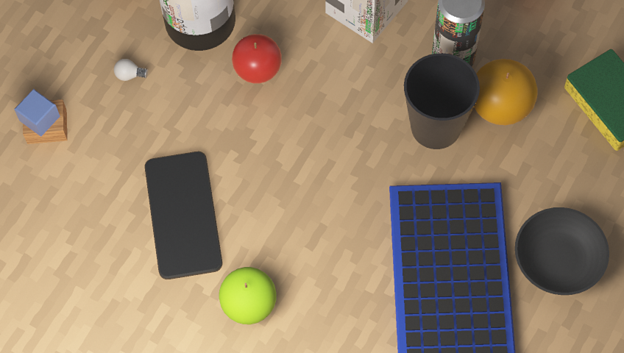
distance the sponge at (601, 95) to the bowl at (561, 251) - 20cm
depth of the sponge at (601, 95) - 174cm
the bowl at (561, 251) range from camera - 169cm
